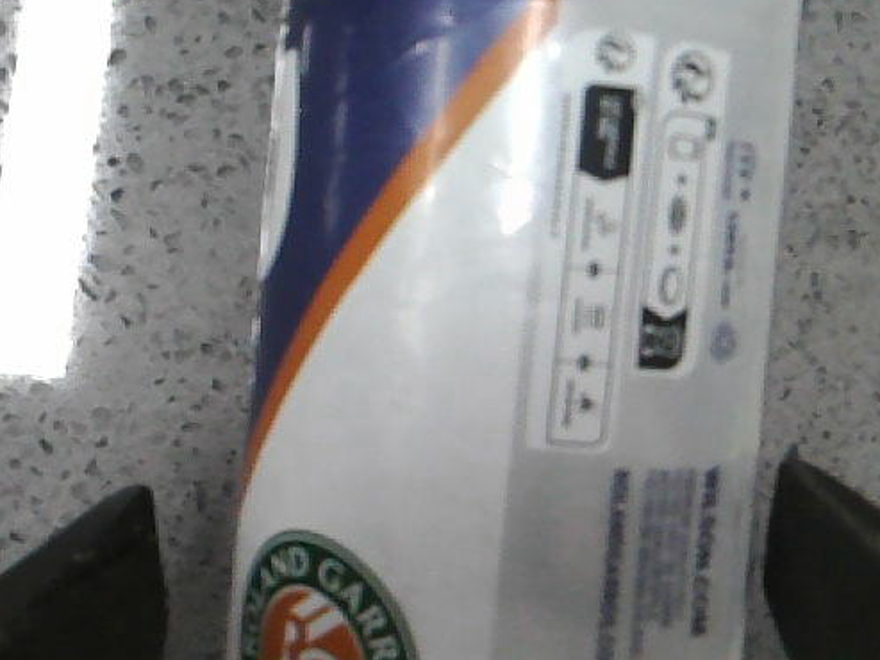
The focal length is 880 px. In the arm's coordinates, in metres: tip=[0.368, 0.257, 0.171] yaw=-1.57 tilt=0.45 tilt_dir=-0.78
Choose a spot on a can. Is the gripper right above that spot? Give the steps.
Can: pixel (532, 100)
Spot straight below the gripper: (472, 539)
Offset right in the image ≈ 0.000 m
Offset up in the image ≈ 0.054 m
Image right, in the arm's axes = (cos(yaw), sin(yaw)) = (cos(-1.57), sin(-1.57)) = (0.001, -1.000)
Image up, in the arm's axes = (-sin(yaw), cos(yaw)) = (1.000, 0.001)
Move = offset right × image right + offset up × image up = 0.000 × (0.001, -1.000) + 0.054 × (1.000, 0.001) = (0.054, 0.000) m
New position = tip + move = (0.368, 0.257) + (0.054, 0.000) = (0.422, 0.257) m
Distance to move = √(0.054² + 0.000²) = 0.054 m
Lined up (within 0.02 m)? 0.054 ≥ 0.02, so no
